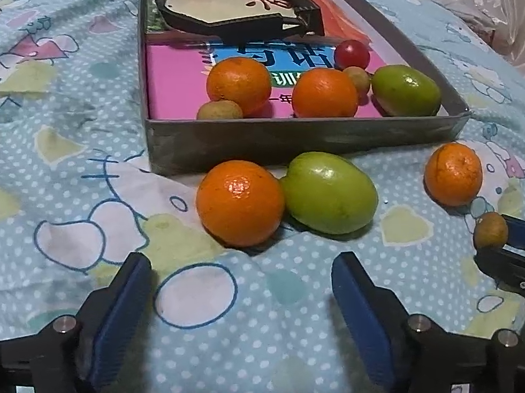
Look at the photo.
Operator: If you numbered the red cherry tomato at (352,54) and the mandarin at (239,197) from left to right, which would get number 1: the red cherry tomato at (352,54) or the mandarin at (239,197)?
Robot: The mandarin
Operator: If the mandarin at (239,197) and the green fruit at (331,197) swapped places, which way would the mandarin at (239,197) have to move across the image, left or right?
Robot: Right
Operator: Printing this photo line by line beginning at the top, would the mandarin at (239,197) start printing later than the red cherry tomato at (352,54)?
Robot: Yes
